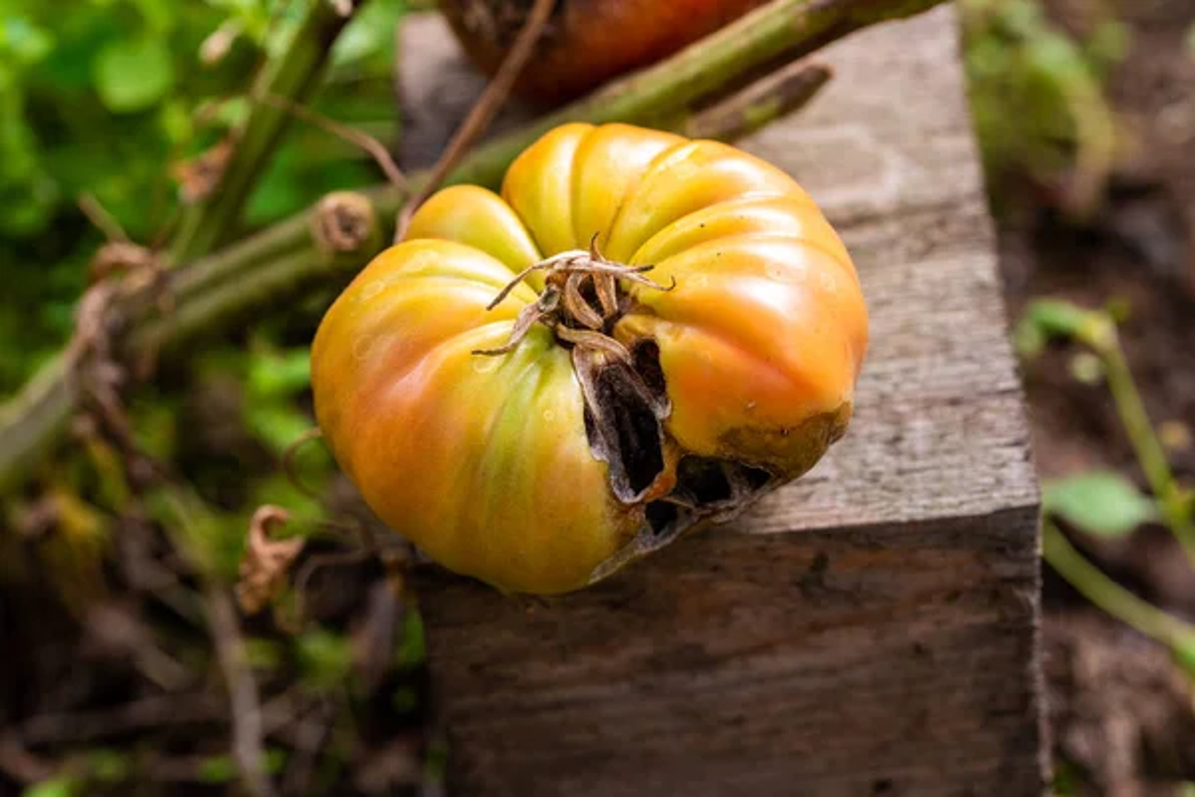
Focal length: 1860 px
> Which is the more faraway one, the rotten tomato near (592,355) or the point at (994,632)?
The point at (994,632)
> how far the dried tomato stem near (574,301) from the rotten tomato near (592,355)
(in cm)
0.9 cm
> The dried tomato stem near (574,301) is it farther from camera than the point at (443,648)? True or false?
False
> Report the depth value at the point at (919,184). (in cm)
40.3 cm
> what is distance between the point at (443,648) and the point at (994,632)
(in cm)
10.7 cm
